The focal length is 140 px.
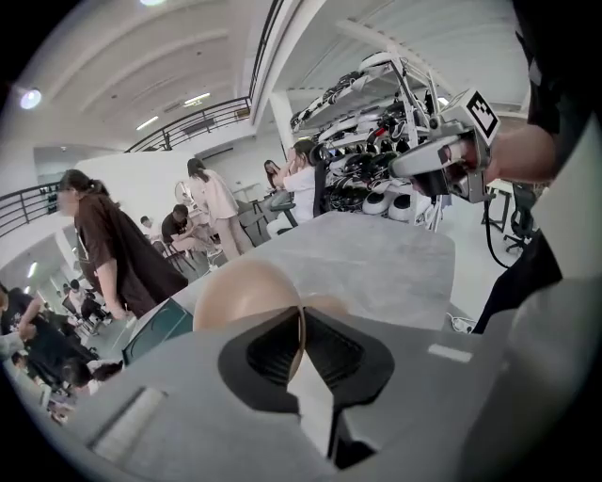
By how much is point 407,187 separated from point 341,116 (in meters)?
1.653

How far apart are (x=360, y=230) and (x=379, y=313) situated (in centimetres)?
38.3

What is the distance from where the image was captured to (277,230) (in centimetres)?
161.0

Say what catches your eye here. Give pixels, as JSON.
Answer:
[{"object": "bowl", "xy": [246, 293]}]

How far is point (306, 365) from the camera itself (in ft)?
0.686

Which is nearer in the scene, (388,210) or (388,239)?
(388,239)

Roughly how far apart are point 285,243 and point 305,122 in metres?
1.907

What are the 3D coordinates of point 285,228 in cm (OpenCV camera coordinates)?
(-16.8, -10.1, 156.1)

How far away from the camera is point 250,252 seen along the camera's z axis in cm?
65.0

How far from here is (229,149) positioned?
4.588 meters

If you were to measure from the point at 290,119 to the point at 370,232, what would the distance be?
269.4cm

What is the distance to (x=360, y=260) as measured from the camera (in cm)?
42.3

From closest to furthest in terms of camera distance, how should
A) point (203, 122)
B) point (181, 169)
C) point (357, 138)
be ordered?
1. point (357, 138)
2. point (181, 169)
3. point (203, 122)

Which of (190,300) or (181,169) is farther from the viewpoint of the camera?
(181,169)

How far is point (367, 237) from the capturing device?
0.518 meters

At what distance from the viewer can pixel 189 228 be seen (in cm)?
222.7

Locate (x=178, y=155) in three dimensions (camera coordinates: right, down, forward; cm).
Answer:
(-281.0, -187.5, 239.1)

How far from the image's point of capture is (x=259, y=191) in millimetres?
5690
